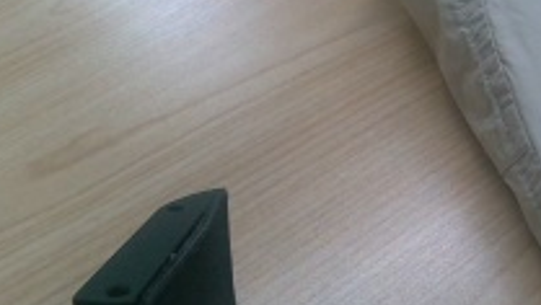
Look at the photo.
(1) What depth would a depth sensor at the camera report for pixel (117, 117)?
Solution: 167 mm.
(2) Order pixel (516, 115) and pixel (73, 171) by distance to the camera: which is closest?
Solution: Pixel (516, 115).
(3) Camera-to-pixel (190, 215) range?
Solution: 90 mm.
(4) Report the depth value at pixel (423, 220).
Solution: 135 mm.
(5) Is pixel (76, 27) more in the foreground than pixel (122, 267)? (Y/N)
Solution: N.
